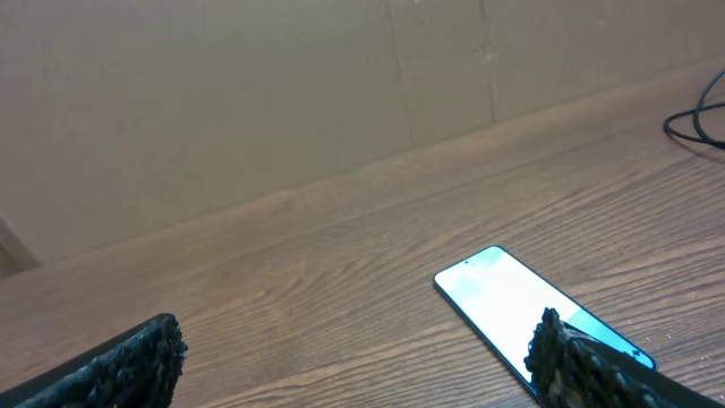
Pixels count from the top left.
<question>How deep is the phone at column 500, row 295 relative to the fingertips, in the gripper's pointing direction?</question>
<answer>Roughly 17.1 centimetres ahead of the tips.</answer>
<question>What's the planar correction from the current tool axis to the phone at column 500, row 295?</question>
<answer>The gripper should go 11.4 centimetres right and 13.0 centimetres down.</answer>
